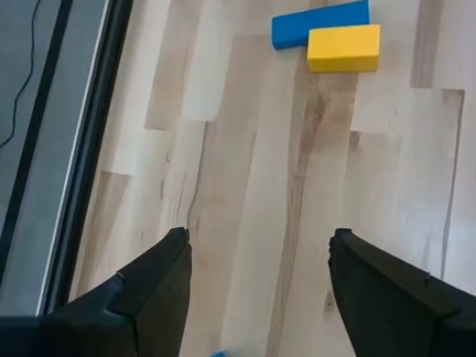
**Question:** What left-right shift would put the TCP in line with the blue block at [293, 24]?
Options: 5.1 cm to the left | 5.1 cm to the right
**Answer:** 5.1 cm to the right

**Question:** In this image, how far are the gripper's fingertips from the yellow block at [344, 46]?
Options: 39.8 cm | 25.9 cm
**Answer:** 25.9 cm

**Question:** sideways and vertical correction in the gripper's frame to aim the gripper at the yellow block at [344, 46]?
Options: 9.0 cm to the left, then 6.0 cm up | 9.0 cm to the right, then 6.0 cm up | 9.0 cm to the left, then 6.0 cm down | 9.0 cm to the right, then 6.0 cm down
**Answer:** 9.0 cm to the right, then 6.0 cm up

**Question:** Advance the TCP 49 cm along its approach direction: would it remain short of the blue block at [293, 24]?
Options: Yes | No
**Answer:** No

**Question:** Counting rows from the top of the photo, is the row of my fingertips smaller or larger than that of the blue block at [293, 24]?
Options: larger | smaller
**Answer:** larger

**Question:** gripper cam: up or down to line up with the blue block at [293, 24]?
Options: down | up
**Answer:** up

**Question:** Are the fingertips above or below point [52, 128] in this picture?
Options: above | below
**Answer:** below

